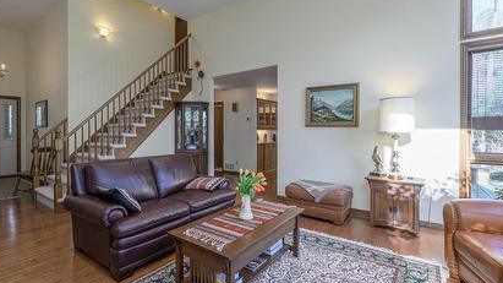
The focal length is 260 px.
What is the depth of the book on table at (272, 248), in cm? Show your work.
Edge pixels: (264, 254), (283, 239)
Real size ~ 22.0 cm
Apparent size = sqrt((283 - 264)**2 + (254 - 239)**2) = 24 px
Distance from the camera = focal length * real size / apparent size = 260 * 22.0 / 24 = 238.3 cm
